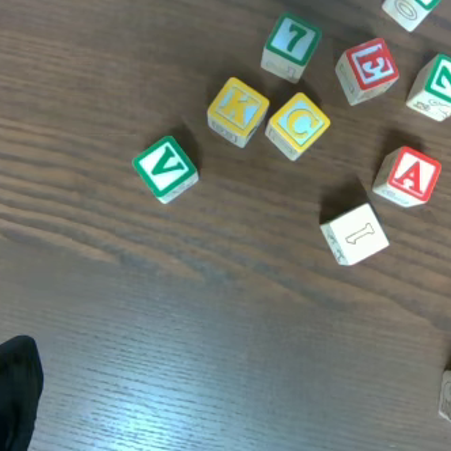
**Question:** Based on the image, is the yellow cube @ (298,124) more than 16 mm across?
**Answer:** yes

**Question:** If we moved the yellow cube @ (298,124) instead of the camera, which way sideways would it need to go to be horizontally centred in the photo?
**Answer:** left

